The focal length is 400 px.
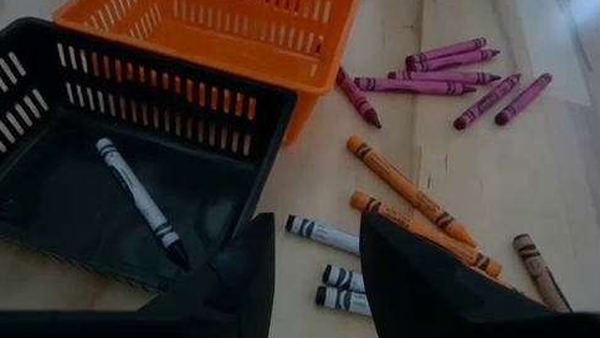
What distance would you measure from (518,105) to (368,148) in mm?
130

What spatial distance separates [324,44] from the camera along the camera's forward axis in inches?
11.29

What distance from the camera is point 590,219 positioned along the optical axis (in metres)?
0.25

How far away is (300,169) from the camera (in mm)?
238

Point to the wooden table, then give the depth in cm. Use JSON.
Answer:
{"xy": [599, 147], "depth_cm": 29.0}

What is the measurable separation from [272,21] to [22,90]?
0.545ft

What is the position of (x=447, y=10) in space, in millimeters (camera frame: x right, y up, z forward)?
(137, 147, 378)

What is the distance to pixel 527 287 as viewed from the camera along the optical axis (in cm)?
21.3

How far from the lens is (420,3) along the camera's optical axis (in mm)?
379

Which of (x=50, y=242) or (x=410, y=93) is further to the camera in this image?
(x=410, y=93)

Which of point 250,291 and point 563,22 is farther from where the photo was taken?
point 563,22

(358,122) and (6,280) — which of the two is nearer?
(6,280)

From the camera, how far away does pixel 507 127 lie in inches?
11.36

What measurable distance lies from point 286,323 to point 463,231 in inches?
4.23

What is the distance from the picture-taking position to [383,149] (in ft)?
0.84

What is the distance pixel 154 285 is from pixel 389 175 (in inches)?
5.90

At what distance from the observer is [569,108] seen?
1.024 feet

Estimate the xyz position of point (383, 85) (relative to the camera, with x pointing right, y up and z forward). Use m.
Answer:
(0.059, 0.060, 0.289)
